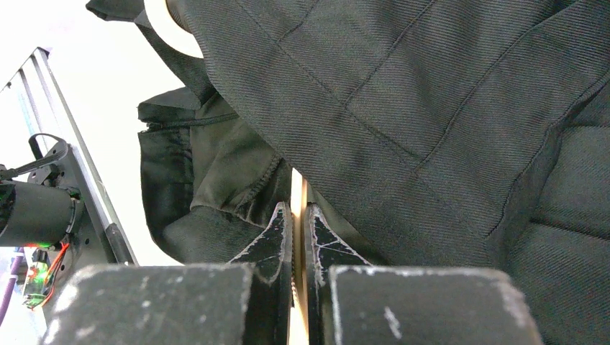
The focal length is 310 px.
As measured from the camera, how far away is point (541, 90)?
144mm

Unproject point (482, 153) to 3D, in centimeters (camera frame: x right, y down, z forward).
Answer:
(7.8, -0.9, 13.5)

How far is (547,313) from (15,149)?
0.595m

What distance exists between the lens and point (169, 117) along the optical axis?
0.271m

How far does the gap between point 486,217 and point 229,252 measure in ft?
0.470

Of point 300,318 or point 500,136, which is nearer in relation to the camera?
point 300,318

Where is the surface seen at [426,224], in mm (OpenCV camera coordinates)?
(49, 20, 123)

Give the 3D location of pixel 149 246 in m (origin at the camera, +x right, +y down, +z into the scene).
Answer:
(-0.144, 0.068, 0.288)

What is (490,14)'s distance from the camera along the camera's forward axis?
0.143 m

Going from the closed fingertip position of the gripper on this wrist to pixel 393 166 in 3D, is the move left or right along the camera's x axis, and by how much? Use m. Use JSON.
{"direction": "right", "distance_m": 0.038}

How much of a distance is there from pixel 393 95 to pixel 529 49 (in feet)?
0.243

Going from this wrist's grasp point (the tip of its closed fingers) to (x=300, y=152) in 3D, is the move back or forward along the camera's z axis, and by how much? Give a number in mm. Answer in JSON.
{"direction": "back", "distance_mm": 23}

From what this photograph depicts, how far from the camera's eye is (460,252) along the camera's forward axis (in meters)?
0.123

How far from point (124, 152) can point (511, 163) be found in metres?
0.349

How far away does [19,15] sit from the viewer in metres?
0.441

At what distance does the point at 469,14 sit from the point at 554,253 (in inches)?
4.92

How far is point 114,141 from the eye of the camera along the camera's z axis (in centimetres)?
34.7

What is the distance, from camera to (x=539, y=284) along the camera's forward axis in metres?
0.156

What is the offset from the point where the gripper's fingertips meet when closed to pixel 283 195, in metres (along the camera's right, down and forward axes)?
(-0.012, -0.001, 0.068)

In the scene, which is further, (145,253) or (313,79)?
(145,253)

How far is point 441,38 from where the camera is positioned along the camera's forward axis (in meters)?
0.138

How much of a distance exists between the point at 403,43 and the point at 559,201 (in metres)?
0.117

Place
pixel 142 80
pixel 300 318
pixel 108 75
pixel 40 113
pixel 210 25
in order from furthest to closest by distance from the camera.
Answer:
pixel 40 113, pixel 108 75, pixel 142 80, pixel 210 25, pixel 300 318

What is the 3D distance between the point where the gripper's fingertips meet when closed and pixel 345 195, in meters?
0.031

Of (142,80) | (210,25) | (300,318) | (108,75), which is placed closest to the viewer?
(300,318)

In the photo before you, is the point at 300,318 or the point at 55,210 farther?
the point at 55,210

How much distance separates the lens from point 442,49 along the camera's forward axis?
13.8 cm
